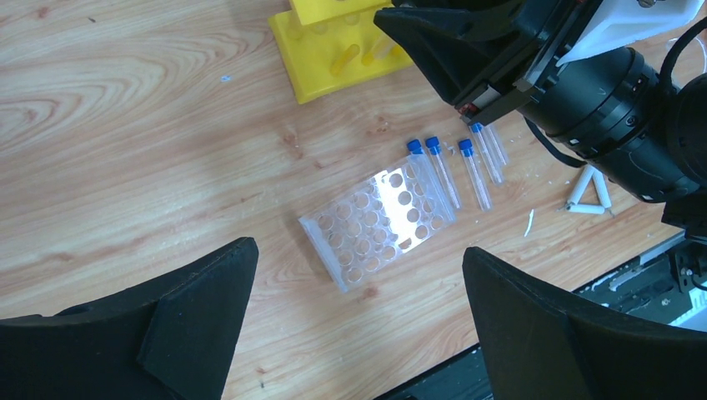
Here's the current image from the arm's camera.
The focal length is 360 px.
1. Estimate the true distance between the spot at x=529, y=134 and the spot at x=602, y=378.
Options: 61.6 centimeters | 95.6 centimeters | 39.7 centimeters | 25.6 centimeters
39.7 centimeters
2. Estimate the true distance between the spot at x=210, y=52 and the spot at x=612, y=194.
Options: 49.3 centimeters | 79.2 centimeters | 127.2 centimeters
49.3 centimeters
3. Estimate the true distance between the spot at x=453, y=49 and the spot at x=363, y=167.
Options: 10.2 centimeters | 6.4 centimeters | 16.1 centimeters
16.1 centimeters
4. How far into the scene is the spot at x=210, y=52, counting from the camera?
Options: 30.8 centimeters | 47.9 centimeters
30.8 centimeters
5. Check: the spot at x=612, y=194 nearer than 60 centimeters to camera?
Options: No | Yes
Yes
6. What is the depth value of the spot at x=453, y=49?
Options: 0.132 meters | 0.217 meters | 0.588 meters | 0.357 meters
0.217 meters
